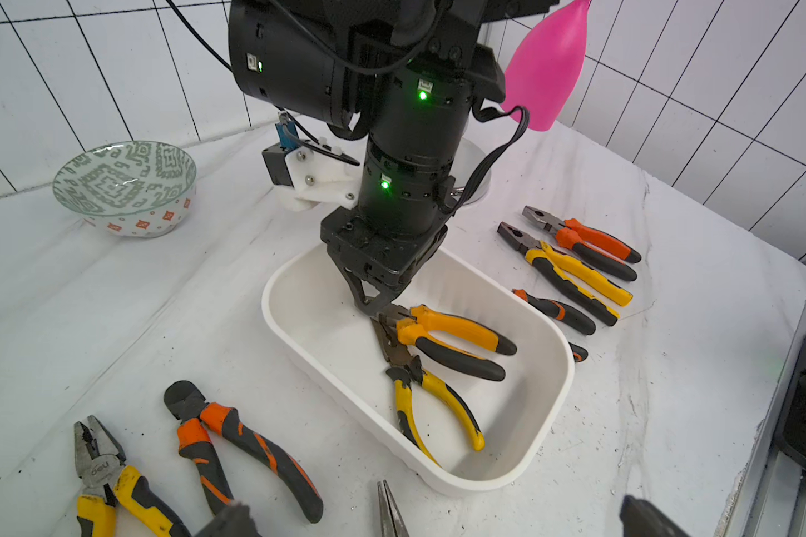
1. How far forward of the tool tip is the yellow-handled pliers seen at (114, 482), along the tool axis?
109 millimeters
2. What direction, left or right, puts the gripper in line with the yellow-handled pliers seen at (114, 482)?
Left
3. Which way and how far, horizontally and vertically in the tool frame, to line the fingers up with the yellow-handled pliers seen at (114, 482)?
Left: 208 millimeters, down: 122 millimeters
